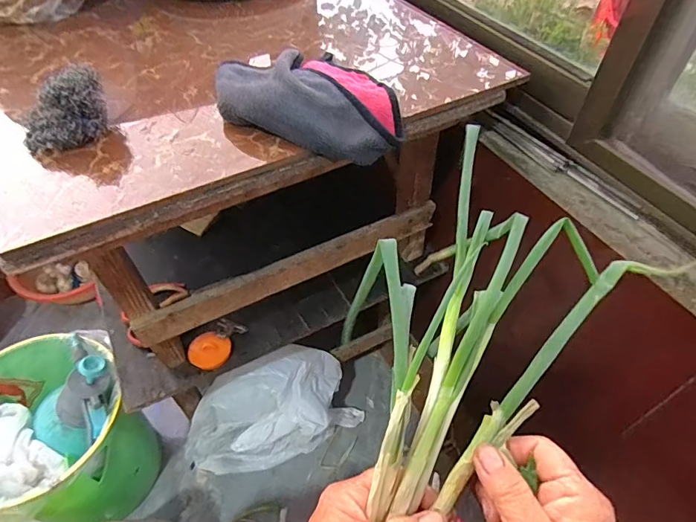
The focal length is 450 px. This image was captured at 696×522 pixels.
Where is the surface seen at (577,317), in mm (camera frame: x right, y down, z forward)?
(166, 41, 328)

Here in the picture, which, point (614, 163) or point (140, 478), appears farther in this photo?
point (140, 478)

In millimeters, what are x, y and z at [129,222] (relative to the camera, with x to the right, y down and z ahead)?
(-178, -31, 370)

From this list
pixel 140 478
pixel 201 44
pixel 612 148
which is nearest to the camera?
pixel 612 148

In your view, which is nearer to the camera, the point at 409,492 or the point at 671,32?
the point at 409,492

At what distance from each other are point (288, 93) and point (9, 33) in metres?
0.493

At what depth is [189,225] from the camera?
2.482ft

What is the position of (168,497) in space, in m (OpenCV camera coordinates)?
(-0.310, 0.408, 0.783)

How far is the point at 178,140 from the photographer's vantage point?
43.3 cm

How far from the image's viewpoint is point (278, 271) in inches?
22.05

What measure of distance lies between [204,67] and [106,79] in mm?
105

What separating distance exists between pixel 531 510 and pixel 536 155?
15.34 inches

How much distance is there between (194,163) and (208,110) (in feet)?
0.304

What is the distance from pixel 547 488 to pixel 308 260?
1.230 ft

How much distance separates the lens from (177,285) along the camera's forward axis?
27.23 inches

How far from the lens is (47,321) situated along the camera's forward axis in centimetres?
102.3

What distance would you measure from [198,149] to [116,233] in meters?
0.108

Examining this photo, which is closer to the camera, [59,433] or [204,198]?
[204,198]

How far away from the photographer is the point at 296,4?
2.164 ft

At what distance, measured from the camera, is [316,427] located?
70.4cm

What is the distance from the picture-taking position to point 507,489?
25.7 centimetres

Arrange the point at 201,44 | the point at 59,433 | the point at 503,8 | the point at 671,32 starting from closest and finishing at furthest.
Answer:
the point at 671,32 < the point at 201,44 < the point at 59,433 < the point at 503,8

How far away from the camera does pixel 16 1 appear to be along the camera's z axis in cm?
59.9
